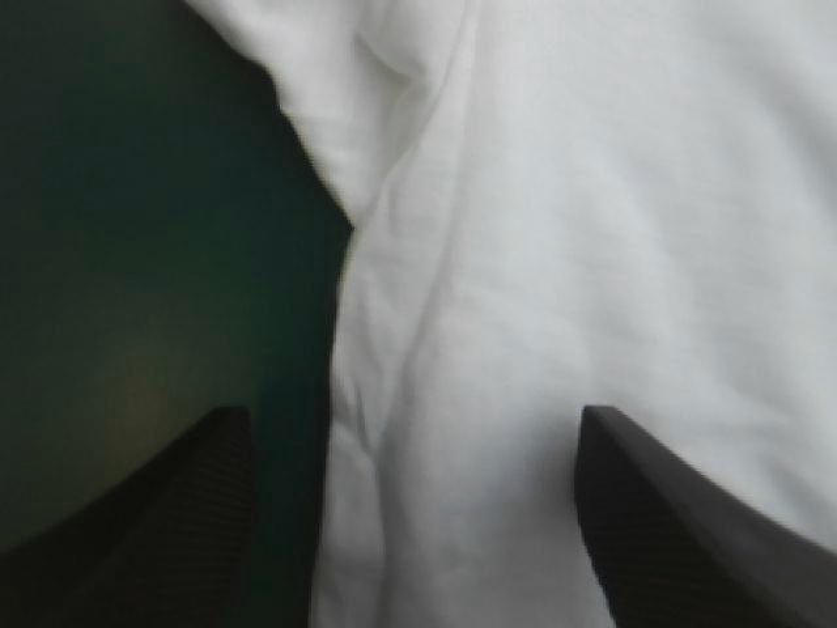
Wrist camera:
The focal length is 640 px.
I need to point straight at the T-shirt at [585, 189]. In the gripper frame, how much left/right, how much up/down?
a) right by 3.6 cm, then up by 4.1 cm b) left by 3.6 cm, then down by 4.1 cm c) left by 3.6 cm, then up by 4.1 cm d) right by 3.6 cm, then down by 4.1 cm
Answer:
a) right by 3.6 cm, then up by 4.1 cm
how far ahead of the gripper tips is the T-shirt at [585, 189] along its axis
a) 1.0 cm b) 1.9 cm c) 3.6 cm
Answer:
c) 3.6 cm
